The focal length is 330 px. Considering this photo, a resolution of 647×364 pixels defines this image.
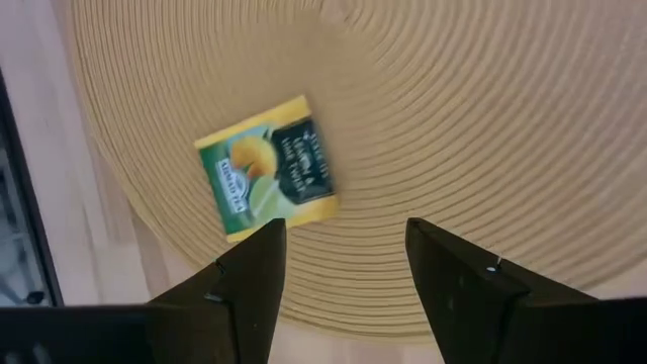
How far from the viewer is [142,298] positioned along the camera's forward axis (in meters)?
0.24

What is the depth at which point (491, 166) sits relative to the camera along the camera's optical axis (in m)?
0.15

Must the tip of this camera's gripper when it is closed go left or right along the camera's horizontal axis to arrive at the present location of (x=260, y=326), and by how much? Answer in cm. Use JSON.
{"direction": "left", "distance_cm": 2.5}

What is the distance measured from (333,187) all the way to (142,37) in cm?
15.5

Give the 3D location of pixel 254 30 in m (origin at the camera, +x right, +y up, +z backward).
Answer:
(-0.037, 0.083, -0.181)

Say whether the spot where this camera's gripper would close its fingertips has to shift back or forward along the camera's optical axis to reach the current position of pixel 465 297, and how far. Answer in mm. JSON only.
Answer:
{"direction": "back", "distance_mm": 37}

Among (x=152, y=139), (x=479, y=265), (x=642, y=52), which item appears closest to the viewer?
(x=479, y=265)

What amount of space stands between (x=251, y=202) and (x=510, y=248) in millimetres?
137

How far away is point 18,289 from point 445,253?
0.36 m

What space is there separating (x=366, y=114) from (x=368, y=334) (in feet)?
0.40

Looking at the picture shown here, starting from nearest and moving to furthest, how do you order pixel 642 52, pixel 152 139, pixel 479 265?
pixel 479 265 < pixel 642 52 < pixel 152 139

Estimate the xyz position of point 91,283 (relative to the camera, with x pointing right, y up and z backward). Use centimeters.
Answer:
(-17.8, -7.9, -25.2)

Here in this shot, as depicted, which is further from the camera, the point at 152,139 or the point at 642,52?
the point at 152,139

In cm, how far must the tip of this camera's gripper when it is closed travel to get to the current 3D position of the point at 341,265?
7.9

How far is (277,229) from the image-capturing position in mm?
97

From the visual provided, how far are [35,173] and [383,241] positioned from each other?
0.895ft

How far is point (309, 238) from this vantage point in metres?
0.19

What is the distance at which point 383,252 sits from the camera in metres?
0.17

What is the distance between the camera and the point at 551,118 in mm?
141

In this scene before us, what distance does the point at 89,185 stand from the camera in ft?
0.78

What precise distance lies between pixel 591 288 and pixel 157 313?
180 millimetres

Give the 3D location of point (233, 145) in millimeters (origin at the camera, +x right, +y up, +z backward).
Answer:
(-51, 21, -193)

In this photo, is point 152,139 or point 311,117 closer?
point 311,117

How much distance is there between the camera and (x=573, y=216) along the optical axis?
143 mm

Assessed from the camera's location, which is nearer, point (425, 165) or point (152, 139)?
point (425, 165)

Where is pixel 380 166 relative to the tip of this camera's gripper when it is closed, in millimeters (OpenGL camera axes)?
(20, 26, -59)

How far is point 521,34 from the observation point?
14.0cm
